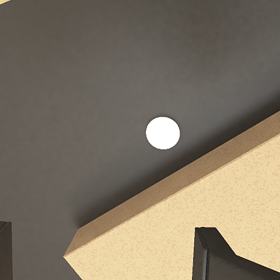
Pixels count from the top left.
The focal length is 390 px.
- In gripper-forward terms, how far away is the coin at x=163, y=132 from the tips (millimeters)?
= 128
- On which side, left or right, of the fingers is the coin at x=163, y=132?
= right
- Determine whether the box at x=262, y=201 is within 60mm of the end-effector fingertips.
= No.
